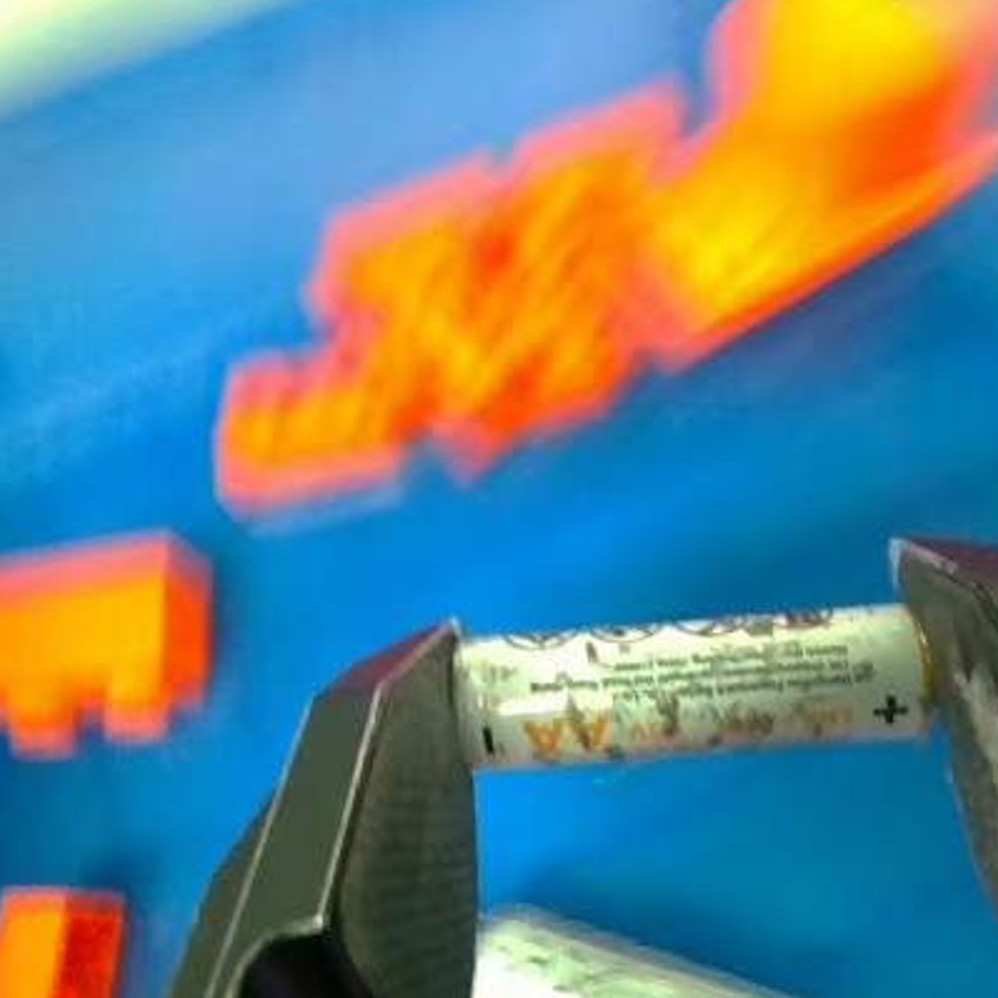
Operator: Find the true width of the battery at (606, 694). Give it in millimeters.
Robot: Approximately 13 millimeters.
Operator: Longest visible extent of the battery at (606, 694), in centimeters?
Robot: It's 4.6 centimeters long.
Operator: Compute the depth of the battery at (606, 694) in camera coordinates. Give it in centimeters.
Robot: The camera is 9.8 centimeters from the battery at (606, 694).
